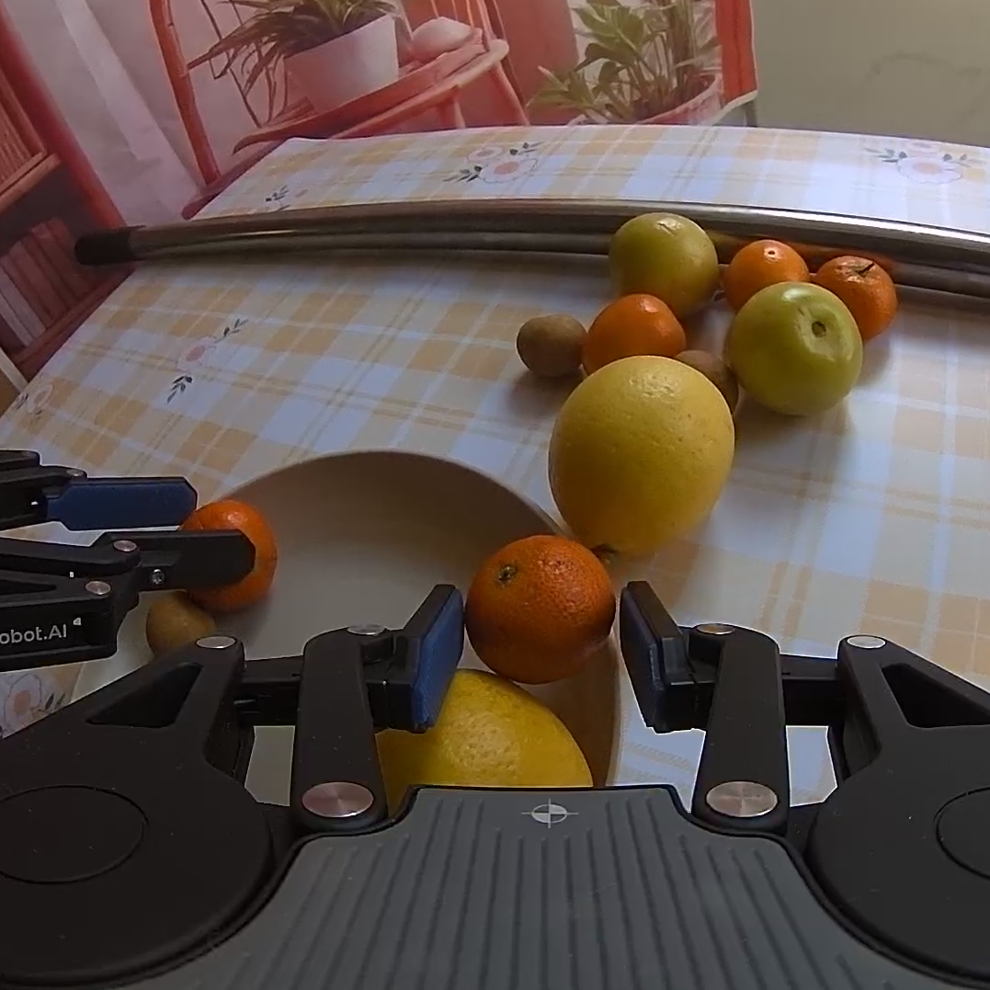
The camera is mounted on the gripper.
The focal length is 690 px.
**Question:** If a push sent the green apple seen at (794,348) sliding away from the orange seen at (539,601), which direction would it head from the camera's viewpoint, left or right?
[A] right
[B] left
**Answer:** A

**Question:** With y measured upward from the image's bottom edge, which of the orange seen at (539,601) or the green apple comes first when sorting by y descending?
[A] the orange
[B] the green apple
**Answer:** B

**Question:** Is there more horizontal room between the green apple and the left edge of the photo than between it and the right edge?
[A] yes
[B] no
**Answer:** A

**Question:** Using a depth slice that isolates whichever of the orange seen at (539,601) and the green apple is nearer, would the slice contain the green apple?
[A] yes
[B] no
**Answer:** B

